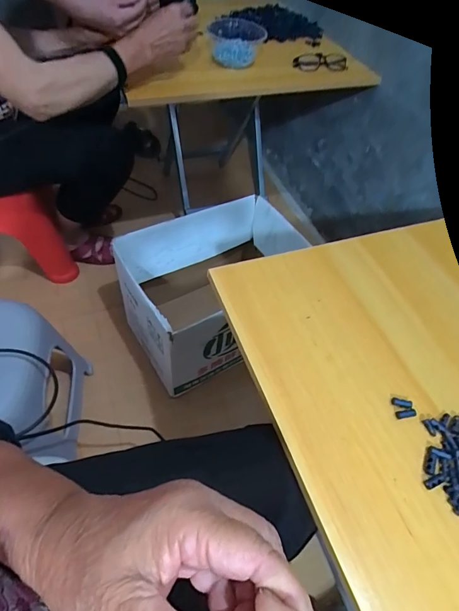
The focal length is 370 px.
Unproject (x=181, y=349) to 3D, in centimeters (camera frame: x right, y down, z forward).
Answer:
(-9.3, 8.4, 71.0)

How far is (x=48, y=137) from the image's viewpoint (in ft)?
2.585

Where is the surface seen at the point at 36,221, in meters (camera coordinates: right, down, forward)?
(-0.458, -0.200, 0.876)

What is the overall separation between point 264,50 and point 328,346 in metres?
0.906

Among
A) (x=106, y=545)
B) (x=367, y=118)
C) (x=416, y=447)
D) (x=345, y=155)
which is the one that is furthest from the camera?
(x=345, y=155)

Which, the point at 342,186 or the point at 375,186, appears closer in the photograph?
the point at 375,186

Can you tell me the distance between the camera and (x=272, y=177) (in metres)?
1.535

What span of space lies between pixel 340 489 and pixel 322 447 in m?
0.037

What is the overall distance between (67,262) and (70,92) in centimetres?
48.0

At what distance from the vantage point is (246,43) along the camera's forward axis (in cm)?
92.2

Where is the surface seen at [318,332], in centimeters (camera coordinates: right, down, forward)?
(10.2, 3.1, 42.5)

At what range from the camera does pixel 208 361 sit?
82.0 cm

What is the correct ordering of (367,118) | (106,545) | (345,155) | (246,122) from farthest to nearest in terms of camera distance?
(246,122), (345,155), (367,118), (106,545)

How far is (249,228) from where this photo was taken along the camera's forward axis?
97.6cm

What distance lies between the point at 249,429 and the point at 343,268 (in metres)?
0.242

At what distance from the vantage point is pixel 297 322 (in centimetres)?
42.7

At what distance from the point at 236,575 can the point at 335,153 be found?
3.957 ft

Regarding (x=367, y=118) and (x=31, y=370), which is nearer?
(x=31, y=370)

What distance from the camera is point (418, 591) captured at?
0.933ft

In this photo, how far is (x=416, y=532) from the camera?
0.307m

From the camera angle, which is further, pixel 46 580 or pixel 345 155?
pixel 345 155

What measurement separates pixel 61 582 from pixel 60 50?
998 millimetres

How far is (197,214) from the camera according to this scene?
2.896 feet
